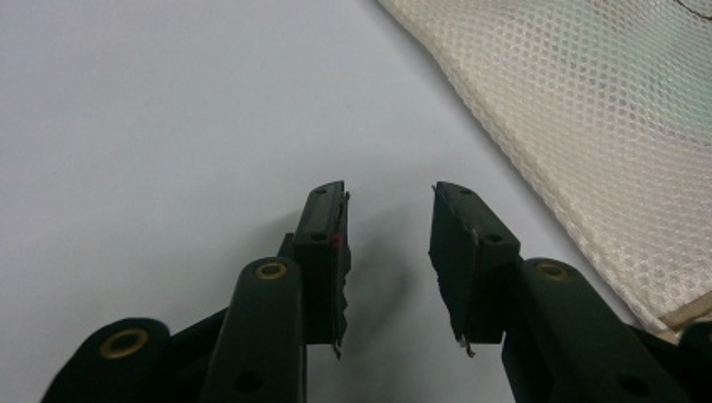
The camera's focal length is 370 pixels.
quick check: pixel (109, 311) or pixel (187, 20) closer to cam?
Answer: Pixel (109, 311)
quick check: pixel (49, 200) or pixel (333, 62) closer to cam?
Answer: Pixel (49, 200)
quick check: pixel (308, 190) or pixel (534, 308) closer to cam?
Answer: Pixel (534, 308)
